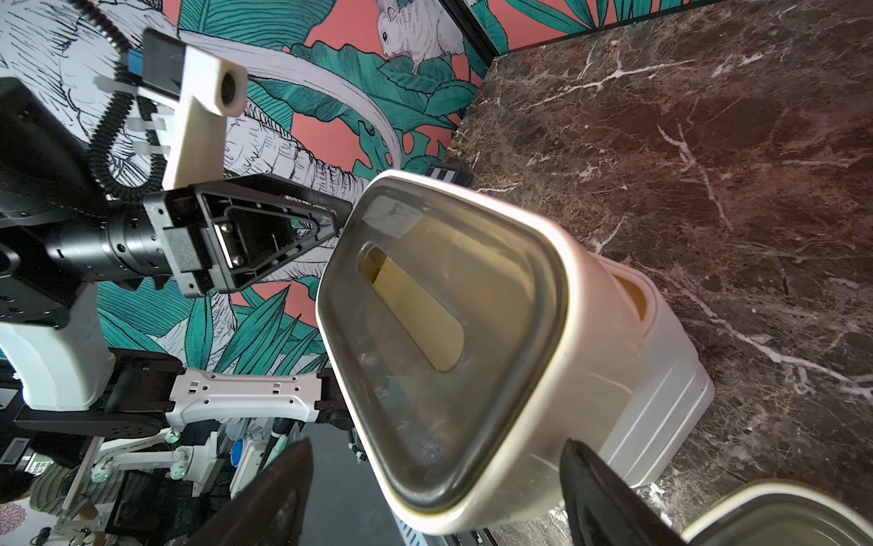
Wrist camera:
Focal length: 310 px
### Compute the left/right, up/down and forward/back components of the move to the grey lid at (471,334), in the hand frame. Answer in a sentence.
From the current fingertip position, the grey lid at (471,334) is reached by moving 1.5 cm right, 1.6 cm up and 3.7 cm forward.

